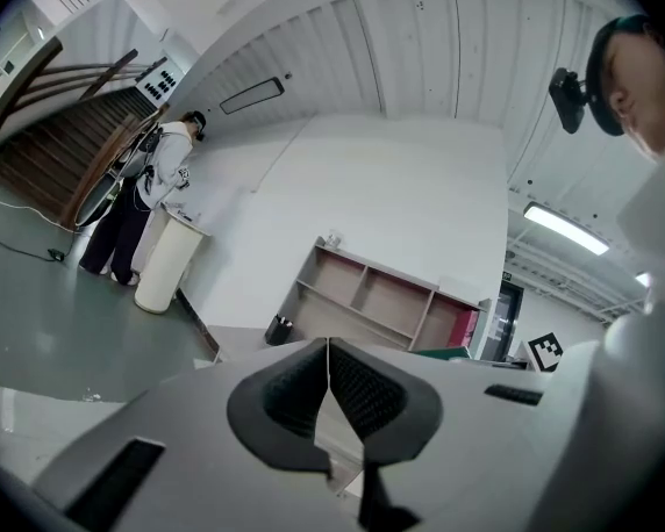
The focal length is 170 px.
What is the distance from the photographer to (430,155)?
3.464ft

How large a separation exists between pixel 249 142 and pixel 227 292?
222.6 centimetres

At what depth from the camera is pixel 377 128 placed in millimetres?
1318

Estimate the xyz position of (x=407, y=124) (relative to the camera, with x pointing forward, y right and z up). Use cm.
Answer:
(122.9, 68.1, 125.0)

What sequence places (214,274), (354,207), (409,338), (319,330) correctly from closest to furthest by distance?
(409,338), (319,330), (354,207), (214,274)

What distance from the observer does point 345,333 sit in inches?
34.32

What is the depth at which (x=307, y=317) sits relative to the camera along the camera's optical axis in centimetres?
96.2

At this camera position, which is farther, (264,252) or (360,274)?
(264,252)

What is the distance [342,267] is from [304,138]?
60.89 inches

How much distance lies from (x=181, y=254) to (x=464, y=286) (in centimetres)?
187.0

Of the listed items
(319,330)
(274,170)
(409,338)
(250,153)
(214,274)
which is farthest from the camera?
(250,153)

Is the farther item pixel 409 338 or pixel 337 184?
pixel 337 184

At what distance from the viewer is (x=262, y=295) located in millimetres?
1113

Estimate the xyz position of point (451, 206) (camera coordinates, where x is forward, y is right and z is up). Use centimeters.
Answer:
(90.1, 71.4, 34.9)

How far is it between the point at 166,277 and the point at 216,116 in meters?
3.218

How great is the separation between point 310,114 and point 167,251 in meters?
2.205

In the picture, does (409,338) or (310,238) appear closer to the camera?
(409,338)

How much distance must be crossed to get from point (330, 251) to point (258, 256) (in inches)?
24.64

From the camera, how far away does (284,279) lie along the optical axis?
3.600 ft

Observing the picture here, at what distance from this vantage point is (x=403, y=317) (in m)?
0.810

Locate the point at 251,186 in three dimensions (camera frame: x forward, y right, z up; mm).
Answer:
(1593, -827, 813)

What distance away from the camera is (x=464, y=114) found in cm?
104.3

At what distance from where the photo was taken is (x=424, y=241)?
2.938 ft
